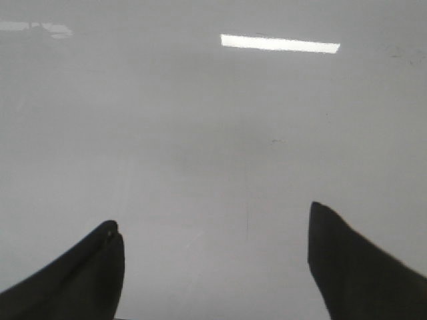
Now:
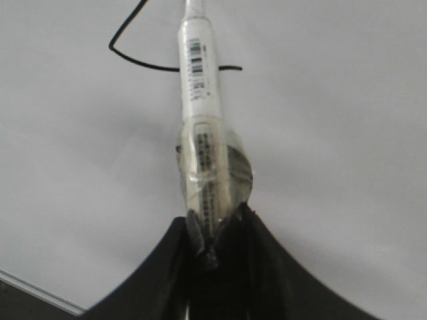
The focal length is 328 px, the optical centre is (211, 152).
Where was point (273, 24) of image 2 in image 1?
[133, 59]
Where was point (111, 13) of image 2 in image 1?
[61, 72]
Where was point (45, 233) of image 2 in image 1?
[27, 236]
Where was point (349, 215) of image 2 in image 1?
[197, 143]
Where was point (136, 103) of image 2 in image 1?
[78, 114]
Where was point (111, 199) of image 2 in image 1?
[72, 185]
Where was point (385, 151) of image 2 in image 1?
[196, 103]
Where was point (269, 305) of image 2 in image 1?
on the gripper
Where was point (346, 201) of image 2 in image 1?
[192, 136]
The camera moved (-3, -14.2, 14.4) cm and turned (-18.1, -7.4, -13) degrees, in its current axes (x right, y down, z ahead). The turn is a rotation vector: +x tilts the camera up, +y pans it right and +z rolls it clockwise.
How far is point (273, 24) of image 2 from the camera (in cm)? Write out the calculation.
Same point in image 1: (133, 59)
Lens distortion: small
Without the rotation = (133, 59) rotated by (18.1, 7.4, 13) degrees = (206, -78)
Parallax in y = -78 - 24 = -102 px
Pixels from centre = -78 - 152 = -230 px
Depth = (focal length * move down - pixels from centre * move ahead) / parallax = (328 * (-14.2) - (-230) * 14.4) / (-102) = (-4657.6 - (-3312)) / (-102) = -1345.6 / (-102) = 13.2 cm
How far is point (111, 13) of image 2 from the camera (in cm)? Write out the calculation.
Same point in image 1: (61, 72)
Lens distortion: small
Without the rotation = (61, 72) rotated by (18.1, 7.4, 13) degrees = (127, -76)
Parallax in y = -76 - 13 = -89 px
Pixels from centre = -76 - 152 = -228 px
Depth = (focal length * move down - pixels from centre * move ahead) / parallax = (328 * (-14.2) - (-228) * 14.4) / (-89) = (-4657.6 - (-3283.2)) / (-89) = -1374.4 / (-89) = 15.4 cm
